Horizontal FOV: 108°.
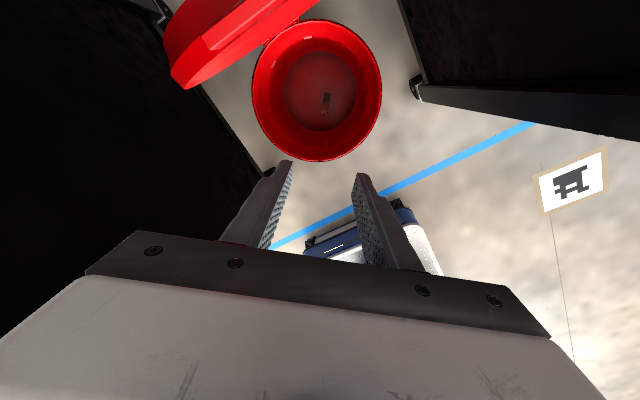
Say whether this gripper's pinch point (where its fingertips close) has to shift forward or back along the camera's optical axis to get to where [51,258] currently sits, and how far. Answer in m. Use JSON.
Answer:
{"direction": "forward", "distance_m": 0.076}

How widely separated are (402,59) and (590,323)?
1.974 metres

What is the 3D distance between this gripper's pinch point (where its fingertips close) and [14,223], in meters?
0.360

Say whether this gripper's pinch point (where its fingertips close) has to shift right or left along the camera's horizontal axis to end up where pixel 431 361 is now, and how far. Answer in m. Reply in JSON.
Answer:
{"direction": "right", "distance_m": 0.023}

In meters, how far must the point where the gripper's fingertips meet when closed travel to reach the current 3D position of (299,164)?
0.862

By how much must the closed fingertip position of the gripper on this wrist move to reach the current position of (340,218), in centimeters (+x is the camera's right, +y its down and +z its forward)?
(9.9, 11.1, 96.4)

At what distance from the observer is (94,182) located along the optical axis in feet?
1.197

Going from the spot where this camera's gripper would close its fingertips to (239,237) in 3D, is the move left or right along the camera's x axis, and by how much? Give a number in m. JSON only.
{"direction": "left", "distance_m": 0.036}

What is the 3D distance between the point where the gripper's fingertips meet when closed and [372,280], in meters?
0.141

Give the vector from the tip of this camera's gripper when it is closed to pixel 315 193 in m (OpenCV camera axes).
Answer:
(-0.024, -0.012, 0.906)

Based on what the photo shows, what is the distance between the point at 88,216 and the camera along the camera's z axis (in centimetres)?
33.7

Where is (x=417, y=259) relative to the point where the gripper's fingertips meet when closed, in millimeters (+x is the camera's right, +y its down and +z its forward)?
(41, 45, -102)

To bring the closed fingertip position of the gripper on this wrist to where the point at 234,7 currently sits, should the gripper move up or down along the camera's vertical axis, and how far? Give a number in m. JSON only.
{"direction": "up", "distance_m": 0.154}

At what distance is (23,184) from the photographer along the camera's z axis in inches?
11.44

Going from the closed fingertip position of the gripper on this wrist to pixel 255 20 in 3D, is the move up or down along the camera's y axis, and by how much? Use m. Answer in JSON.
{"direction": "up", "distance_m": 0.160}

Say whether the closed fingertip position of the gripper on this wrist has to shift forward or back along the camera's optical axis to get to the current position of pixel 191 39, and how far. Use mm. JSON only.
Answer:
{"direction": "forward", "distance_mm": 49}

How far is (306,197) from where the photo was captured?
1124 mm

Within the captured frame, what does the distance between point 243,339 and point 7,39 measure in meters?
0.595

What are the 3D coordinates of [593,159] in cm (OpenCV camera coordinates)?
(117.2, -17.4, 100.7)

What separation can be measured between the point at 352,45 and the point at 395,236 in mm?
625
